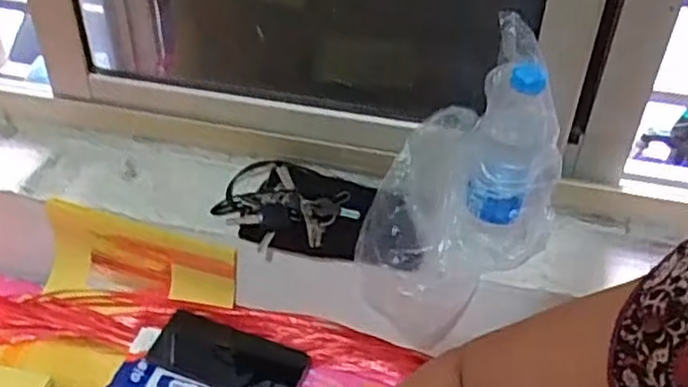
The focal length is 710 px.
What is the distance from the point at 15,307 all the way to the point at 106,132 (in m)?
0.233

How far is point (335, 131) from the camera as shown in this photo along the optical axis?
79.5 centimetres

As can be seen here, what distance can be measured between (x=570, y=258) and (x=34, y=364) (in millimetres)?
590

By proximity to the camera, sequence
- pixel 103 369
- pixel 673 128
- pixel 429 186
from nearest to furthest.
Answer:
pixel 429 186
pixel 103 369
pixel 673 128

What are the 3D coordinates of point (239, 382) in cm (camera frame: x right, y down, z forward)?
(-14.0, 25.4, 95.3)

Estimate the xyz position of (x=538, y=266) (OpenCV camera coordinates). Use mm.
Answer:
(203, 77, 735)

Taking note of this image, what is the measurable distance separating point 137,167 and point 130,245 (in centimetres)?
9.8

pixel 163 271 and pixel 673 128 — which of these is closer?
pixel 163 271

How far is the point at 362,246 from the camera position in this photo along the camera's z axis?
71.3 centimetres

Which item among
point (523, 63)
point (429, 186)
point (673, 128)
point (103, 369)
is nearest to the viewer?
point (523, 63)

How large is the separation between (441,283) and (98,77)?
1.577ft

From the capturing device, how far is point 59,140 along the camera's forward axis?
0.913 metres

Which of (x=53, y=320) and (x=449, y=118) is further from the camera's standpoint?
(x=53, y=320)

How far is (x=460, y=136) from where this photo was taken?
2.359ft

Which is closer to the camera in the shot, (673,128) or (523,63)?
(523,63)

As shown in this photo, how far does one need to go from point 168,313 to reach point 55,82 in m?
0.320

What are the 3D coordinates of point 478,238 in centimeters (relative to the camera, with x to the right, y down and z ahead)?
(13.6, 4.5, 71.4)

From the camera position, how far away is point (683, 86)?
149.4cm

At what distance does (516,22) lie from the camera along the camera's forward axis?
2.053 ft

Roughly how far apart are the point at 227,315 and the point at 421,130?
31.2 centimetres

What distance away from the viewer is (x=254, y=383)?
946 millimetres

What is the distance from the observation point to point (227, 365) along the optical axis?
951 millimetres

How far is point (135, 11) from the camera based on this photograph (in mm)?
852
